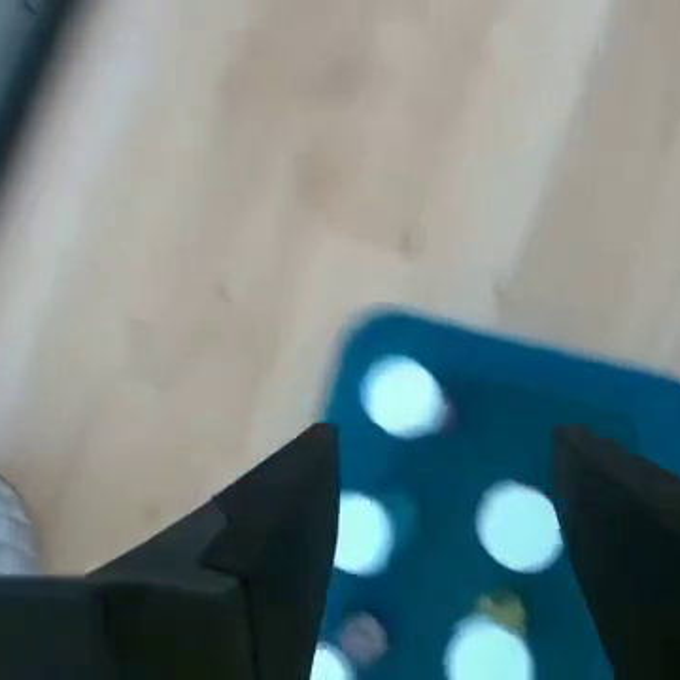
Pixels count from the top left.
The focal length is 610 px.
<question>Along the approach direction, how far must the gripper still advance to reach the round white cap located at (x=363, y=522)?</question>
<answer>around 0.080 m</answer>
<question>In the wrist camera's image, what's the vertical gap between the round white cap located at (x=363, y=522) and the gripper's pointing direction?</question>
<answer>down by 0.072 m</answer>
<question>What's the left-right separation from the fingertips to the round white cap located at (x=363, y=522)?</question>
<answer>left by 0.020 m</answer>
